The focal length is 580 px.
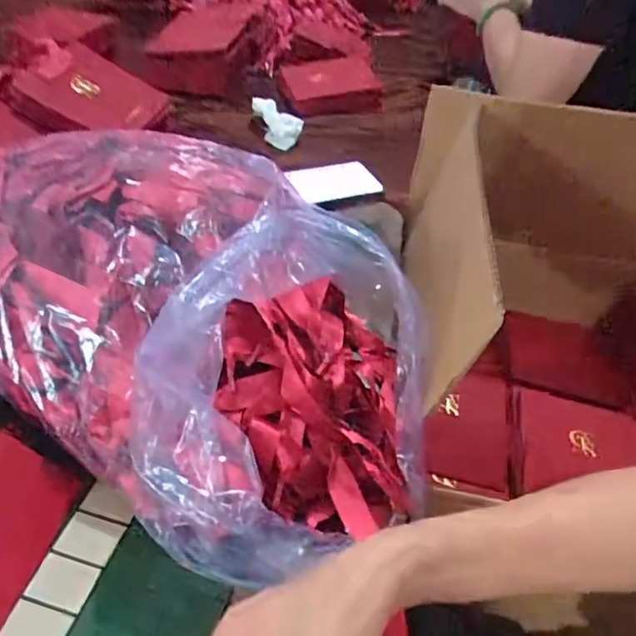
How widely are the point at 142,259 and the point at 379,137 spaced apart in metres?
0.557

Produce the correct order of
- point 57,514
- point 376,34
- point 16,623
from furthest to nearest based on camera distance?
1. point 376,34
2. point 57,514
3. point 16,623

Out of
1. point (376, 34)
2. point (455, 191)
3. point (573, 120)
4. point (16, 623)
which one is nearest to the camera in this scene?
point (16, 623)

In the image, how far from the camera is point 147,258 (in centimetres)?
42.4

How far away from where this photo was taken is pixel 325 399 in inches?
15.48

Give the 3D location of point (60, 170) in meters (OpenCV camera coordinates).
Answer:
(-0.218, -0.125, 0.489)

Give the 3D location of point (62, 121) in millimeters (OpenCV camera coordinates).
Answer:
(-318, -244, 717)

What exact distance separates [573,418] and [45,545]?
0.554 metres

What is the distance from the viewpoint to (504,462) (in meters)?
0.624

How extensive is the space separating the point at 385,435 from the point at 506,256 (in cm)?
36.8

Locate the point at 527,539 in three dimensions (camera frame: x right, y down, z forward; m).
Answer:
(0.117, 0.124, 0.324)

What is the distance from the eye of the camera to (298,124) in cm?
82.6

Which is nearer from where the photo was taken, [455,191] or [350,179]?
[455,191]

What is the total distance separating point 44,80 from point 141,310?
0.502 m

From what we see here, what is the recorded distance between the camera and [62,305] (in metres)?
0.403

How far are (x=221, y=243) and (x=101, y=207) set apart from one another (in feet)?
0.333

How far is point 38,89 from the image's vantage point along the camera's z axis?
2.331 ft

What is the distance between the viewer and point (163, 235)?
0.438 meters

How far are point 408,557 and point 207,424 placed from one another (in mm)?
140

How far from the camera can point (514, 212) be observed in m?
0.660

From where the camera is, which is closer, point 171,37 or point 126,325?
point 126,325

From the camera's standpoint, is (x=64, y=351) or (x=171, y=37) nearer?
(x=64, y=351)

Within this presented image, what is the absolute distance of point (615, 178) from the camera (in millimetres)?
630
